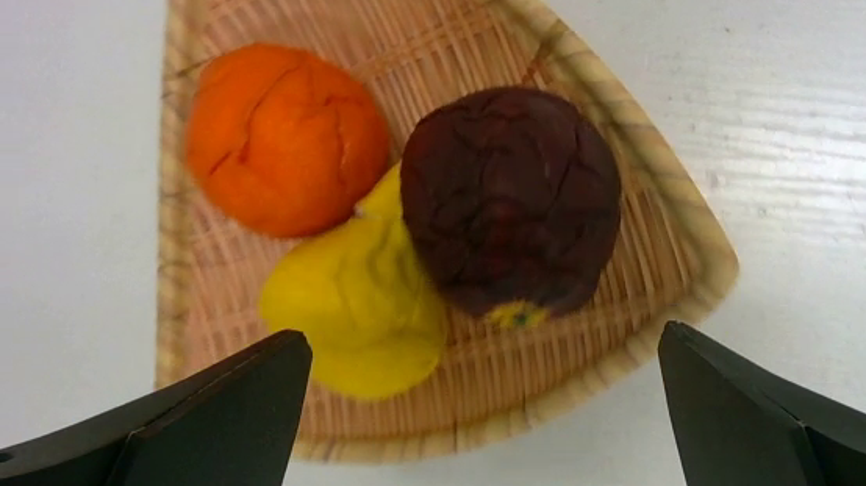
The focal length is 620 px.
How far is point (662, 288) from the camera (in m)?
0.194
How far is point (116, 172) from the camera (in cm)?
29.7
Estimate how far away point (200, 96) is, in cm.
19.7
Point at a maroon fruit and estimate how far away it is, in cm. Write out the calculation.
Pixel: (511, 185)
Opposite edges: (510, 88), (510, 322)
Size in pixels = 322 - 88 = 234 px
True size ≈ 6.7 cm
Distance = focal length × true size / size in pixels = 620 × 6.7 / 234 = 17.8 cm
